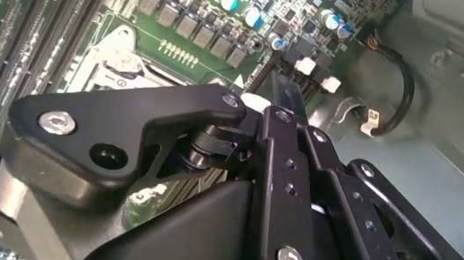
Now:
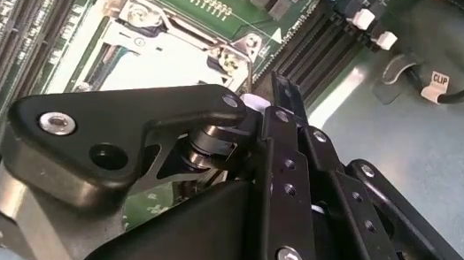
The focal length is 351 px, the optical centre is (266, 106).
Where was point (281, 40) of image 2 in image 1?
[243, 85]
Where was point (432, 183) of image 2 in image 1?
hidden
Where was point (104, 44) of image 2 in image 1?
[95, 85]
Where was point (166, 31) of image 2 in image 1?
[143, 75]
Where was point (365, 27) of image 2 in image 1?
[308, 73]
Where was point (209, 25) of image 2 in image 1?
[180, 71]
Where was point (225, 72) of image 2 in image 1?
hidden
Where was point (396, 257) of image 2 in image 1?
on the gripper
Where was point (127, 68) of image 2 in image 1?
hidden
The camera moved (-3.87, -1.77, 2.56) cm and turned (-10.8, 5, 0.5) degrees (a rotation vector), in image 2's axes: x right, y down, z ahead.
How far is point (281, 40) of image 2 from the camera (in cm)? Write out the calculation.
Match in image 1: (243, 85)
Lens distortion: small
Corrected for the turn = (243, 85) rotated by (10.8, -5, -0.5) degrees = (210, 17)
Shift in x = 210 - 281 = -71 px
Pixels from centre = 210 - 266 = -56 px
Depth = (focal length * move right - pixels from centre * move ahead) / shift = (351 * (-3.87) - (-56) * 2.56) / (-71) = (-1358.37 - (-143.36)) / (-71) = -1215.01 / (-71) = 17.1 cm
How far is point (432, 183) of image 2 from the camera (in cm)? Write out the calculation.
Match in image 1: hidden, so can't triangulate
Depth ~ 15.0 cm
